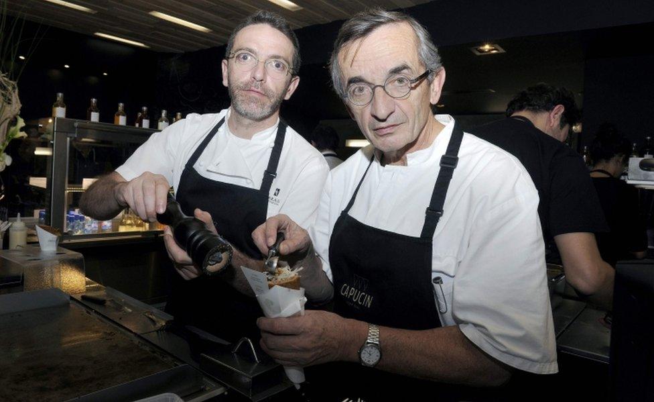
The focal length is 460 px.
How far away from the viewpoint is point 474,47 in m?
4.47

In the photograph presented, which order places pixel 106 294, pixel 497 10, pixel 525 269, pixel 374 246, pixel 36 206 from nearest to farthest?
pixel 525 269, pixel 374 246, pixel 106 294, pixel 497 10, pixel 36 206

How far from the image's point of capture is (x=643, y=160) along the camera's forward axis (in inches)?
71.1

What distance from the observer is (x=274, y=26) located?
1983mm

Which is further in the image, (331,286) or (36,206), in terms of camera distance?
(36,206)

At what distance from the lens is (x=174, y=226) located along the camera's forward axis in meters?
1.29

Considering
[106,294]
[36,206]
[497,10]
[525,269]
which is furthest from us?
[36,206]

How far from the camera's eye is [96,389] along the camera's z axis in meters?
1.04

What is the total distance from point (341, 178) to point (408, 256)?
492 mm

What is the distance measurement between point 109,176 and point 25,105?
464 centimetres

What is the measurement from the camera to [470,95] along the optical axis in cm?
682

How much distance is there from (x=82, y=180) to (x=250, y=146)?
2.80 meters

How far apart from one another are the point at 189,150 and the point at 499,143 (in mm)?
1467

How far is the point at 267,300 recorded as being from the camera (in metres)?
1.13

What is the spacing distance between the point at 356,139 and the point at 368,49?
887 centimetres

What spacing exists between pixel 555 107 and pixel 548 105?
0.04 meters

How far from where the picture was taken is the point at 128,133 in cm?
425

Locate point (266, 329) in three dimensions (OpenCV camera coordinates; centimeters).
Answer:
(-16, 33, 119)

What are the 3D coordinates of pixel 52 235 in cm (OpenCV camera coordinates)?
(-131, 17, 221)

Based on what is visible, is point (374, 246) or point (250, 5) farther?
point (250, 5)

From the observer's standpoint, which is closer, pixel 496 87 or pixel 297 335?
pixel 297 335

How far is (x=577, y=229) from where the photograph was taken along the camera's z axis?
190cm

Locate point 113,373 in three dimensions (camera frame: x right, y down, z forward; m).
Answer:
(-0.52, 0.42, 1.13)
